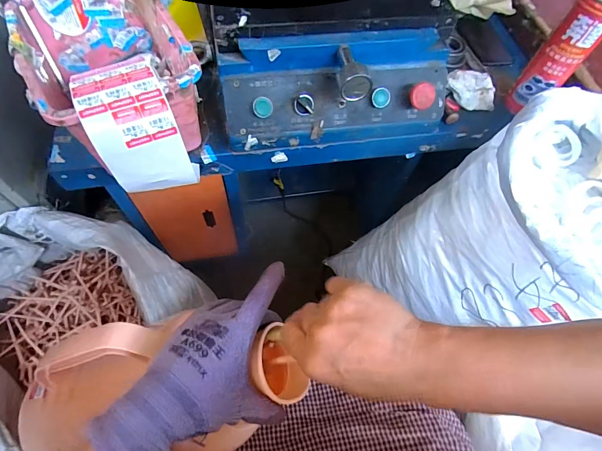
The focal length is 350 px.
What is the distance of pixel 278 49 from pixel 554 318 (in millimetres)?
509

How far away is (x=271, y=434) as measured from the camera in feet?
1.49

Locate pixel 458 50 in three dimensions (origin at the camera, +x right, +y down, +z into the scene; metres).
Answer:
(0.265, -0.297, 0.592)

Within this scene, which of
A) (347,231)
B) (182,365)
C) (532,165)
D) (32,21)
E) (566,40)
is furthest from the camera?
(347,231)

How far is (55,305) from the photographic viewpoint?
2.171 feet

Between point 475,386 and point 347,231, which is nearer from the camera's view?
point 475,386

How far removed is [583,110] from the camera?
53.0cm

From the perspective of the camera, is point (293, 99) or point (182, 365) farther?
point (293, 99)

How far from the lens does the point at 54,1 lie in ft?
1.36

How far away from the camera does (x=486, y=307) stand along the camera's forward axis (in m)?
0.55

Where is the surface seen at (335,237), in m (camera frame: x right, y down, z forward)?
(0.102, 0.035, 1.021)

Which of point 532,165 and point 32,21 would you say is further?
point 532,165

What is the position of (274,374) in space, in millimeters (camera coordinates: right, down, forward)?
(-26, 147, 347)

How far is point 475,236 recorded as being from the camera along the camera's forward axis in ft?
1.70

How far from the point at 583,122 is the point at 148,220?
74.5cm

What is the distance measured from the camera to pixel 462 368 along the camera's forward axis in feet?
0.73

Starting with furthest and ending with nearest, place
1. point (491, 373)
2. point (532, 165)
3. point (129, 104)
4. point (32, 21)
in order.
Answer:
1. point (532, 165)
2. point (32, 21)
3. point (129, 104)
4. point (491, 373)

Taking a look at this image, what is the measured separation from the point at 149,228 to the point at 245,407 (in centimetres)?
47.4

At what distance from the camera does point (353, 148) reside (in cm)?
55.3

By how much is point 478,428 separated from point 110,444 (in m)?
0.48

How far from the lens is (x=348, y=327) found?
9.81 inches

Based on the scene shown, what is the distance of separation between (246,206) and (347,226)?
28.3cm

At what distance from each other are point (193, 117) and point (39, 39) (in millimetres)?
197
